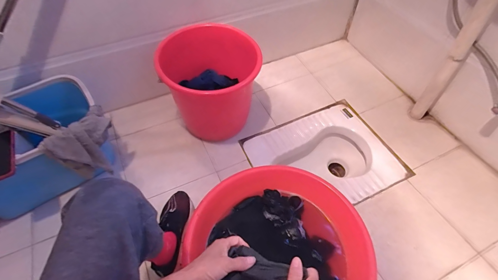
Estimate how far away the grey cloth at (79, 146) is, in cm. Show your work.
Opposite edges: (41, 142), (106, 141)
Real size ~ 19.4 cm
Size in the image = sqrt((106 - 41)**2 + (142 - 141)**2) = 65 px
Focal length ~ 270 px
Depth = focal length * real size / size in the image = 270 * 19.4 / 65 = 80.6 cm
